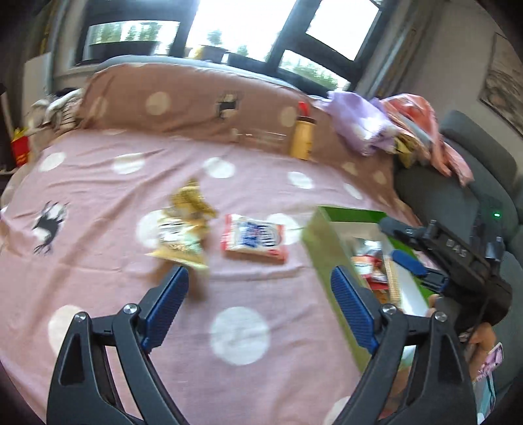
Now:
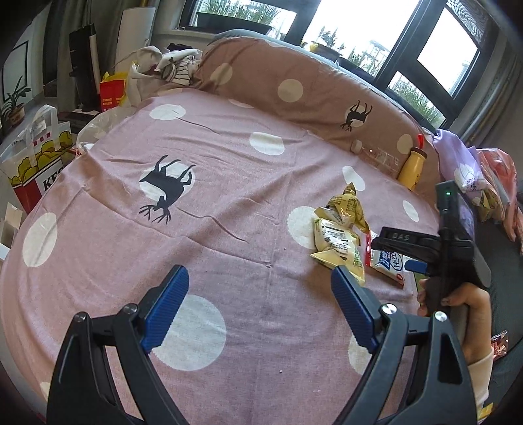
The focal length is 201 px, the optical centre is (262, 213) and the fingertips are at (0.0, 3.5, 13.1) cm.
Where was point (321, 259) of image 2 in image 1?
[156, 255]
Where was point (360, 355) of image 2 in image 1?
[227, 343]
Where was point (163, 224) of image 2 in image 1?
[48, 256]
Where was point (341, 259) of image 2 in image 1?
[173, 251]
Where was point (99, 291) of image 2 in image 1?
[20, 315]
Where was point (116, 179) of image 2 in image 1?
[19, 232]
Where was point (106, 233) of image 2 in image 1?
[19, 274]
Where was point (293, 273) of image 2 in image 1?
[140, 273]
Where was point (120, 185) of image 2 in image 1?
[21, 236]
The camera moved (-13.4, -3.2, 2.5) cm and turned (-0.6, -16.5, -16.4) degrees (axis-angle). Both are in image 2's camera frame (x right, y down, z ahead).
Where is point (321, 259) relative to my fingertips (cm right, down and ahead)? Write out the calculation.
In image 1: (156, 255)
Lens distortion: too large to triangulate
Depth by eye ≈ 21.7 cm
Right of the camera ≈ 6.7 cm
Down from the camera ≈ 5.1 cm
Offset = (right, down, depth) - fingertips = (6.7, 5.1, 21.7) - (0.0, 3.5, 13.1) = (6.7, 1.6, 8.6) cm
Between the fingers? no
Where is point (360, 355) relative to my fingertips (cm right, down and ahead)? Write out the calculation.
In image 1: (227, 343)
Lens distortion: too large to triangulate
Depth by eye ≈ 16.8 cm
Right of the camera ≈ 11.3 cm
Down from the camera ≈ 16.3 cm
Offset = (right, down, depth) - fingertips = (11.3, 16.3, 16.8) - (0.0, 3.5, 13.1) = (11.3, 12.8, 3.7) cm
Between the fingers? no
